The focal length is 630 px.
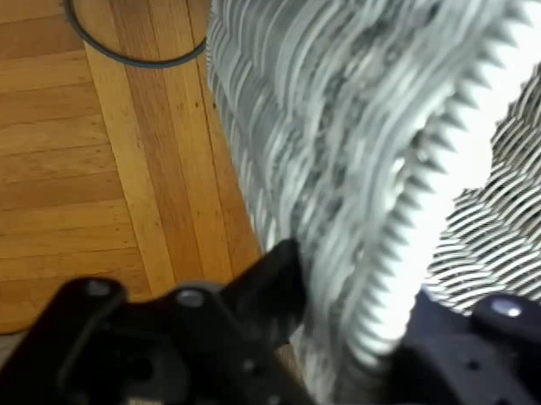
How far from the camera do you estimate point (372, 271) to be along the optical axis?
113 millimetres

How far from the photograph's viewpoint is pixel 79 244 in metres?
1.118

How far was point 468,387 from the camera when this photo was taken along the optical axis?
3.81 inches

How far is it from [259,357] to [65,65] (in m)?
0.905

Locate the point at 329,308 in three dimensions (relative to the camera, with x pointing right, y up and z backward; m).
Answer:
(0.011, -0.021, -0.127)

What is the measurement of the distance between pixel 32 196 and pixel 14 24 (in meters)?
0.310

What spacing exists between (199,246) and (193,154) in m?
0.181

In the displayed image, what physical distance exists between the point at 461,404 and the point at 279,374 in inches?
1.01

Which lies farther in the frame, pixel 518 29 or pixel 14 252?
pixel 14 252

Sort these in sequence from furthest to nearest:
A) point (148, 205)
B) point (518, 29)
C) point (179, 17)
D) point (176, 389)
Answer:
point (148, 205), point (179, 17), point (176, 389), point (518, 29)

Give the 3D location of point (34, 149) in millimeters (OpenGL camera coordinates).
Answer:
(-388, 88, -1006)

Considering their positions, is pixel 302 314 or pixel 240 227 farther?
pixel 240 227

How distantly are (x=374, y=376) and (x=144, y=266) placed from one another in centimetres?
105.8

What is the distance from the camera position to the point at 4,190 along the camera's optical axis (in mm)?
1051

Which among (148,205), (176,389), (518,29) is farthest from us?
(148,205)

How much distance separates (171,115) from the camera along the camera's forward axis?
97.3cm

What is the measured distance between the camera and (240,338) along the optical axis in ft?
0.363

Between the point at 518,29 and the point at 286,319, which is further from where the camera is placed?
the point at 286,319

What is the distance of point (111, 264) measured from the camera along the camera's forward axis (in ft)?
3.744

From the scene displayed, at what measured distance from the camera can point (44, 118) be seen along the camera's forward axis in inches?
38.32

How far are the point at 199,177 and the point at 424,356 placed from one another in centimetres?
94.4

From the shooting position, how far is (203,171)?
1029 millimetres

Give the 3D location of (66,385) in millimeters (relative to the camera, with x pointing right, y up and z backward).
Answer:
(-32, -29, -96)
